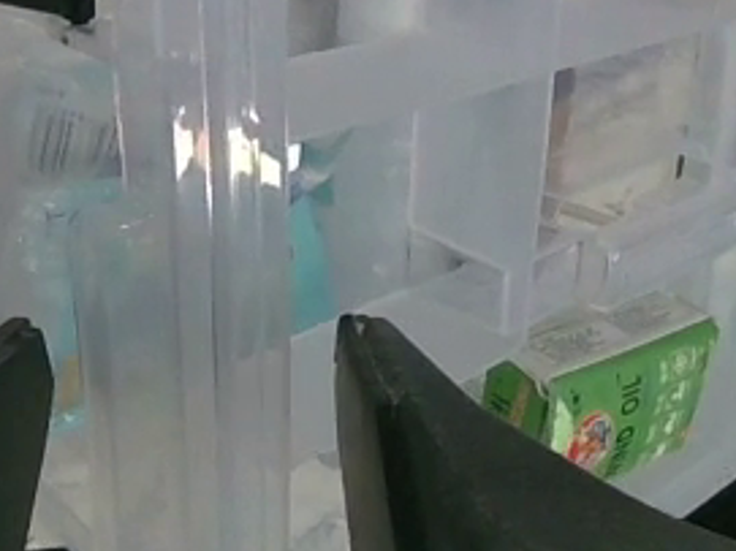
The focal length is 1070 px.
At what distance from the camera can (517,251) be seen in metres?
0.174

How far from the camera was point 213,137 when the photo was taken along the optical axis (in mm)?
126

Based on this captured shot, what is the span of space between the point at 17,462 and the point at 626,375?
135 mm

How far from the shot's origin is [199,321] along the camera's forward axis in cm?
13.7

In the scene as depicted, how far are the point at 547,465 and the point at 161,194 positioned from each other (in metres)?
0.059

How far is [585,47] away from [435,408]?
9.1 centimetres

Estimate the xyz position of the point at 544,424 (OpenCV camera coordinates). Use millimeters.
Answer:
(33, 28, 212)

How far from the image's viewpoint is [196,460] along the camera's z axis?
0.487 ft

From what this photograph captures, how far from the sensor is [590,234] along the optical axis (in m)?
0.194

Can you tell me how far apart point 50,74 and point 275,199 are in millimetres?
96

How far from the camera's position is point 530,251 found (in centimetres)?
17.3

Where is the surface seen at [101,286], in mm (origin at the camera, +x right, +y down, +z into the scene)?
(-37, 2, 147)

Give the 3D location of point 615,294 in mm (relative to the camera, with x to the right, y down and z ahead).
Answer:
(44, 3, 198)

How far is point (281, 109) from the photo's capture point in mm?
130

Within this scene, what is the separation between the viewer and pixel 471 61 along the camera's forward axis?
0.155 m

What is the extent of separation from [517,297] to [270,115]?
0.209ft

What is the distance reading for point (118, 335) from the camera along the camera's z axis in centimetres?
14.9
